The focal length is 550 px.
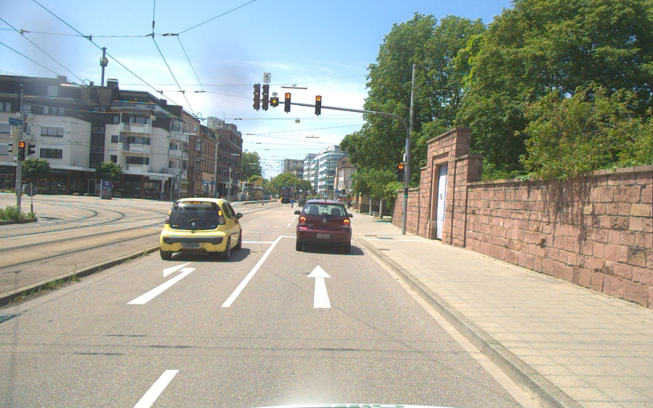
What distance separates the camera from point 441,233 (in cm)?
2150

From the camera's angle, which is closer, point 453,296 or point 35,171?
point 453,296

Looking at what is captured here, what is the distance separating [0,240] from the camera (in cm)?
1493

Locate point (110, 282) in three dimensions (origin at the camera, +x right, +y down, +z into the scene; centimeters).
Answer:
(-390, 137, 970)

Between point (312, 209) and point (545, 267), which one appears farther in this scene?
point (312, 209)

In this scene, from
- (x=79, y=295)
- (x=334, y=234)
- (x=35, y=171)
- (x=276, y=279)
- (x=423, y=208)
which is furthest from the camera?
(x=35, y=171)

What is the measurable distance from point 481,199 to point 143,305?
1106cm

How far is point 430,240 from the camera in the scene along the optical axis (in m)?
21.0

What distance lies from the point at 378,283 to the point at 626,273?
4128 millimetres

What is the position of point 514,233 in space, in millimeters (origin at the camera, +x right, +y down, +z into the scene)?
(4407, 758, 13267)

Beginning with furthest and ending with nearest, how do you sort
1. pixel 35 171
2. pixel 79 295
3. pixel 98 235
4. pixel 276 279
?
1. pixel 35 171
2. pixel 98 235
3. pixel 276 279
4. pixel 79 295

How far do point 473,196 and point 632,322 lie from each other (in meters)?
10.2

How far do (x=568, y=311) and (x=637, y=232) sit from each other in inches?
79.4

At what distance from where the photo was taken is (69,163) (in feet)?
244

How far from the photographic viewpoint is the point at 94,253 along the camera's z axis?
1294 centimetres

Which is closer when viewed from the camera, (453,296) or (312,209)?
(453,296)

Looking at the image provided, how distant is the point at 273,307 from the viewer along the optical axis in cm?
776

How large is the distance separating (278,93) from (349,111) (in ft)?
11.0

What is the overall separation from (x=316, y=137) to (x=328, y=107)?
1729 inches

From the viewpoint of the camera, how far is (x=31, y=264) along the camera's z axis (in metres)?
11.0

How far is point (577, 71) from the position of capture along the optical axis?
22383 mm

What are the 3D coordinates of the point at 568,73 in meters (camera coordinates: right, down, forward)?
(9.85, -5.04, 22.84)

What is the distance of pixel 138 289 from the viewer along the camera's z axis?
9.06m
